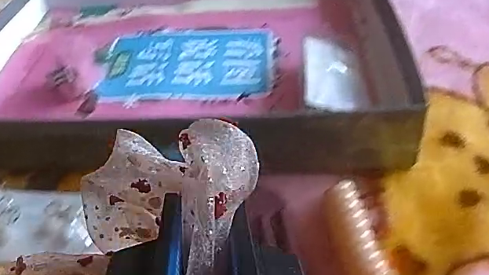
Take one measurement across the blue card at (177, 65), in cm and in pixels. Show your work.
Physical span ≈ 12.1 cm
Edge pixels: (105, 66), (273, 64)
Span in pixels = √((273 − 105)² + (66 − 64)²) = 168 px
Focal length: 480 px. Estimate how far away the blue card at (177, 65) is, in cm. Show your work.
Distance = focal length × physical span / span in pixels = 480 × 12.1 / 168 = 34.6 cm
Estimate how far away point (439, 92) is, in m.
0.281
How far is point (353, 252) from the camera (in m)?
0.193
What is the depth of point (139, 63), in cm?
34.9
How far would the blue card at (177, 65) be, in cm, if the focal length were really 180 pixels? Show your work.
Distance = focal length × physical span / span in pixels = 180 × 12.1 / 168 = 13.0 cm
